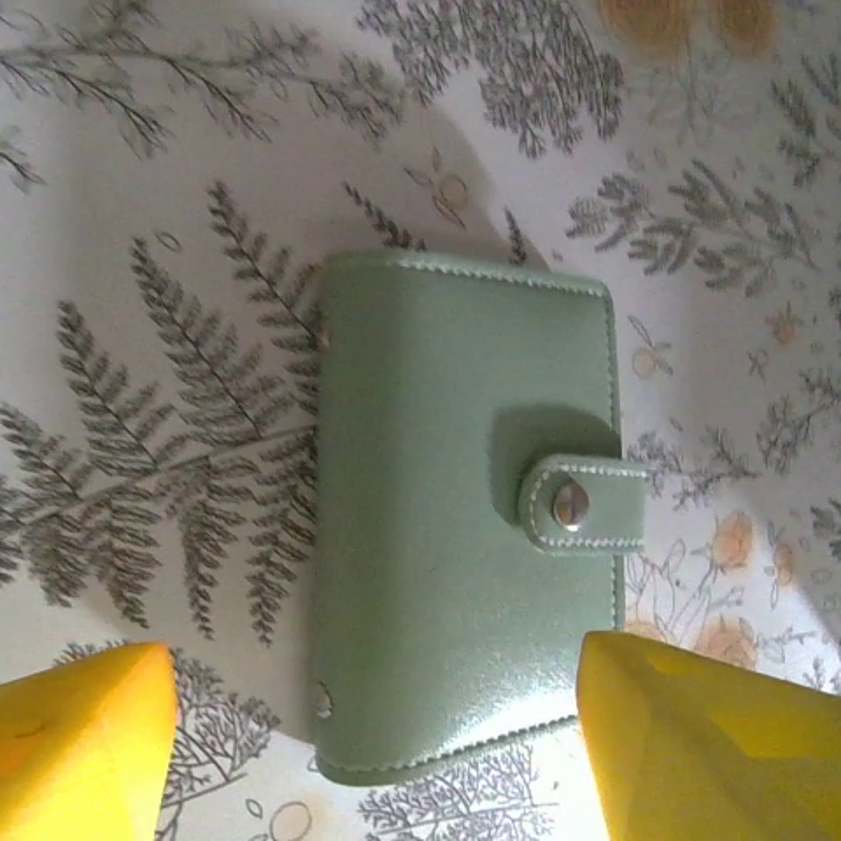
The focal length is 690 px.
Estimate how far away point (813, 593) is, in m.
0.23
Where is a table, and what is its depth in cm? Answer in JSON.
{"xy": [7, 211], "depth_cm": 11.8}
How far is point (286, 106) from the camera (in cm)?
14.1
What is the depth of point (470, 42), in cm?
16.1
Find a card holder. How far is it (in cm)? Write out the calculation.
Position in the image: (454, 526)
Endpoints: (465, 260), (465, 757)
Apparent span = 757 - 260 = 497 px
Real span ≈ 10.4 cm
Distance = focal length × real span / apparent span = 690 × 10.4 / 497 = 14.4 cm
